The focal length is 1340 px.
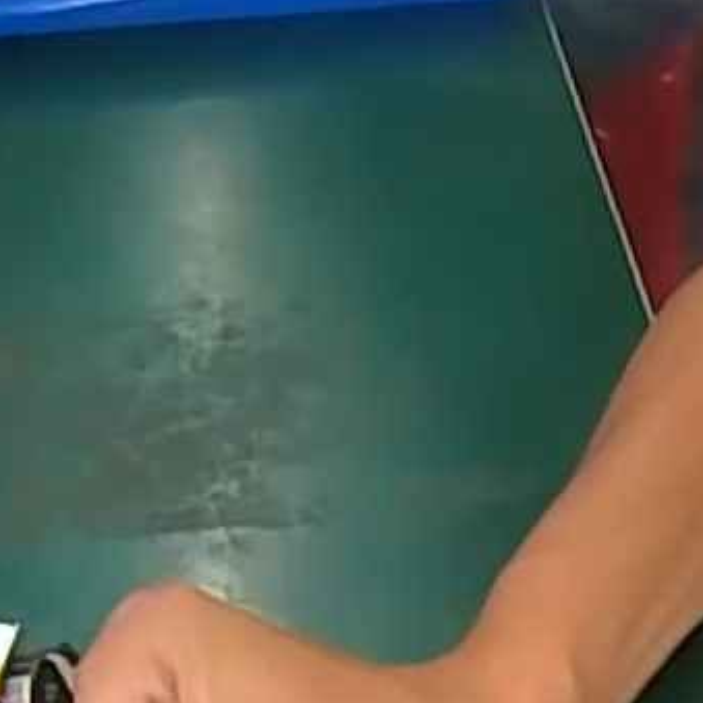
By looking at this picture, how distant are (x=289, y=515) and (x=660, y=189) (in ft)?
2.845

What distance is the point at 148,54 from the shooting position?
614 mm

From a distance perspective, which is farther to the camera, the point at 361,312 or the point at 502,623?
the point at 361,312

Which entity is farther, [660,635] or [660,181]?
[660,181]

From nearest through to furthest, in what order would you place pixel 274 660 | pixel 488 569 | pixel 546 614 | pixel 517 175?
pixel 274 660
pixel 546 614
pixel 488 569
pixel 517 175

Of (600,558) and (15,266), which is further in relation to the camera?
(15,266)

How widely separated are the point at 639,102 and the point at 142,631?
0.963m

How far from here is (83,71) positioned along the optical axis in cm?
60.4

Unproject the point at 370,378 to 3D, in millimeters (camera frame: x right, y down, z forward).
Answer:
(6, 10, 478)

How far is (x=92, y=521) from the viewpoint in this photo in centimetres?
42.8

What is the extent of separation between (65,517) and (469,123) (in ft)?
0.838

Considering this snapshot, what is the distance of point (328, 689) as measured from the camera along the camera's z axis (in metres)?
0.288

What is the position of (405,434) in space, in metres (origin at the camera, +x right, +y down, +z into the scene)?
(0.018, 0.028, 0.461)

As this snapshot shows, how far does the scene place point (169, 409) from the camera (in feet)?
1.507

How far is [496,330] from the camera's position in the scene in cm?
50.0

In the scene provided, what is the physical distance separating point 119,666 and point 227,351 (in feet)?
0.681

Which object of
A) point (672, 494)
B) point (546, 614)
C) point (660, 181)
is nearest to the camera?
point (546, 614)

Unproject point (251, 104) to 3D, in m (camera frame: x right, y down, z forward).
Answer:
(-0.044, -0.109, 0.590)

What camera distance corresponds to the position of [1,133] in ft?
1.858

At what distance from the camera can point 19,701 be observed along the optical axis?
379 mm

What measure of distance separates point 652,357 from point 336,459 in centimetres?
10.7

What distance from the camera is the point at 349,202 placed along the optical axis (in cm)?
54.2

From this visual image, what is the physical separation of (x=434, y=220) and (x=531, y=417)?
0.107m
